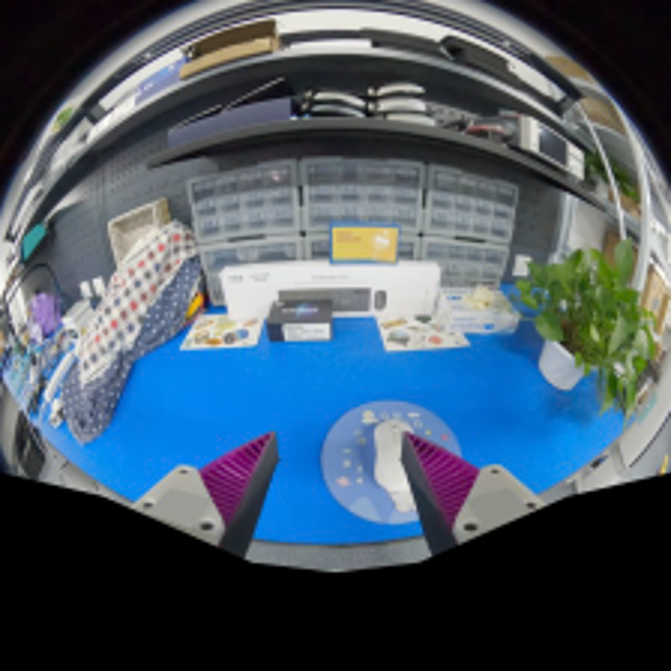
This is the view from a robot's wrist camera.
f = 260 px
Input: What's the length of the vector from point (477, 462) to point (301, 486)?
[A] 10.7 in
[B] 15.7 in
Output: A
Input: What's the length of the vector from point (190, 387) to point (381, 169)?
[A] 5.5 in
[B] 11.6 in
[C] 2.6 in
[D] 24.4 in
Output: D
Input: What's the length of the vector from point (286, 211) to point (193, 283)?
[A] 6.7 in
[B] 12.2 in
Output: B
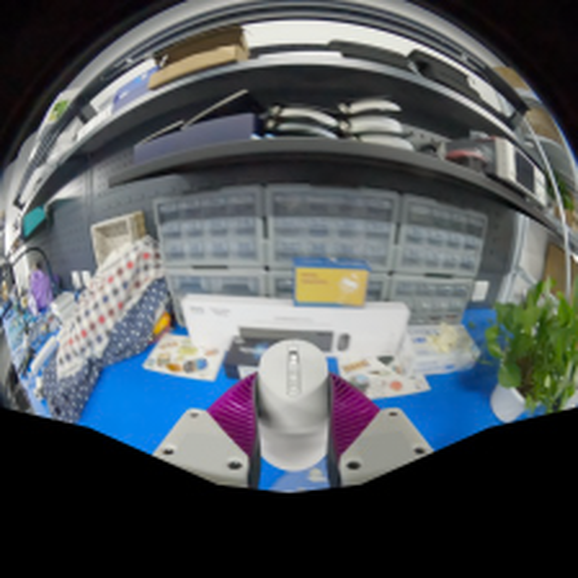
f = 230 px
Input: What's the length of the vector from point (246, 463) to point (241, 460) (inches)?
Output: 0.1 in.
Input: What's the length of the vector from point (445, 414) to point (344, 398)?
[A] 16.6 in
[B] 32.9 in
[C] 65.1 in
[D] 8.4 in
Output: A
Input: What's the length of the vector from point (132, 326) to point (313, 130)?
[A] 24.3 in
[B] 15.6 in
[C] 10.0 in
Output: A
